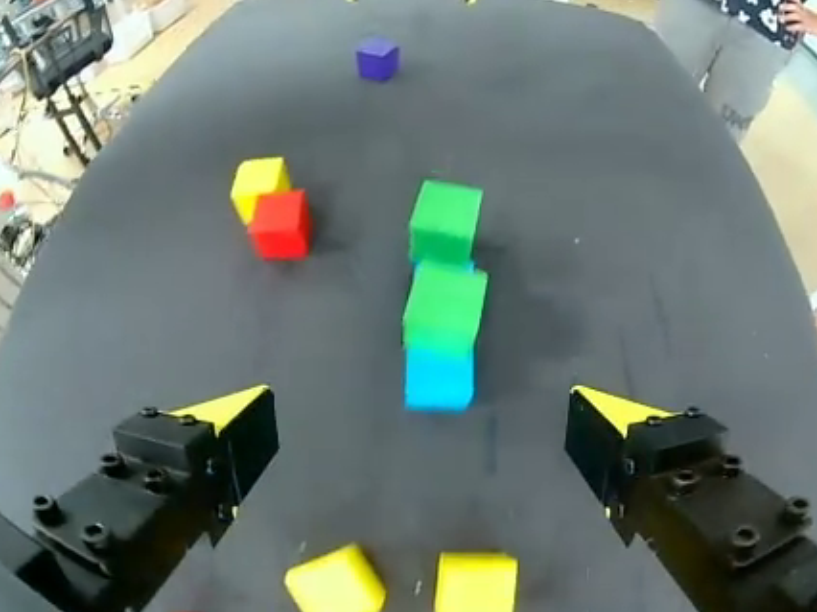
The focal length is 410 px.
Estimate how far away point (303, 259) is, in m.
0.24
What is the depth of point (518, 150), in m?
0.31
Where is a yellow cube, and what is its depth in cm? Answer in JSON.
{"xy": [476, 582], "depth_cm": 12.2}
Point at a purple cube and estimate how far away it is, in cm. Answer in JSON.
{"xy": [378, 54], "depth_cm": 33.8}
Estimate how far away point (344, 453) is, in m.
0.18
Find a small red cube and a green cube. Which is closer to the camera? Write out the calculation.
Small red cube: at (280, 227), depth ≈ 22.0 cm
Green cube: at (443, 313), depth ≈ 16.1 cm
Comparison: 16.1 < 22.0
Closer to the camera: green cube
